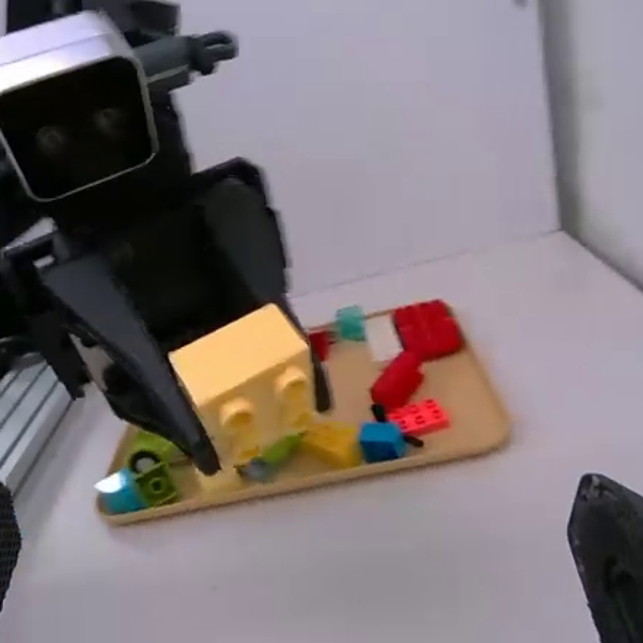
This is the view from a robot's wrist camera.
If someone wrongly assumed the pale-yellow block at <245, 373> and the blue block at <381, 438> were equally far from the camera, would they overestimate or underestimate how big the blue block at <381, 438> is compared with the pale-yellow block at <245, 373>?
=> underestimate
Sliding the pale-yellow block at <245, 373> toward the blue block at <381, 438>? Push it left or right, as the camera sees it?
=> right
Which direction, left or right in the image, do you nudge the pale-yellow block at <245, 373> to move it nearer the blue block at <381, 438>?
=> right
